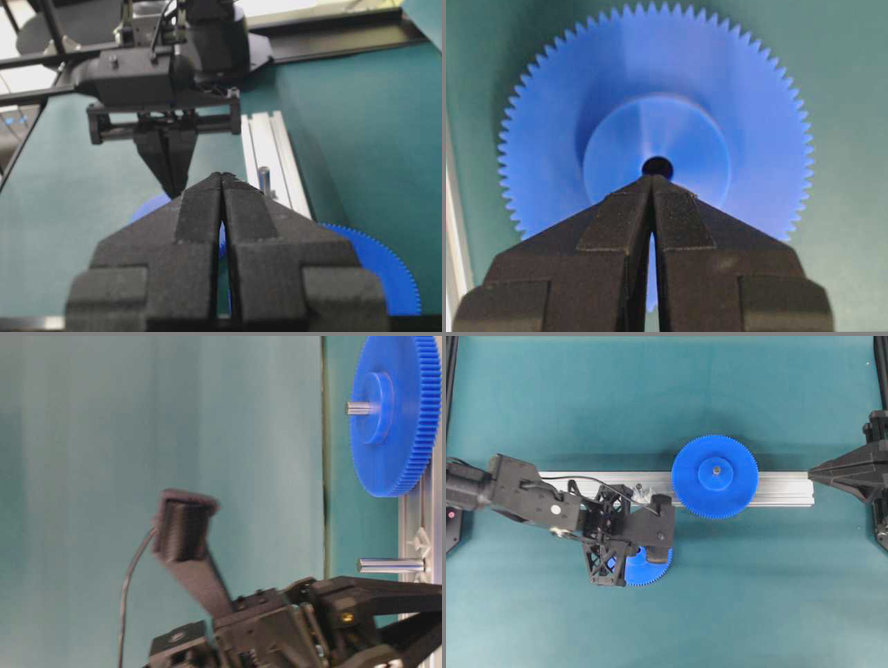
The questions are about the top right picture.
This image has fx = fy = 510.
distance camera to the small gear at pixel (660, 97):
19.1 cm
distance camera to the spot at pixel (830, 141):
21.8 cm
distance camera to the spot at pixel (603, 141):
19.2 cm
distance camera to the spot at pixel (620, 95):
19.6 cm
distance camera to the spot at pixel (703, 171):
19.4 cm
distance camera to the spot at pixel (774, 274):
8.9 cm
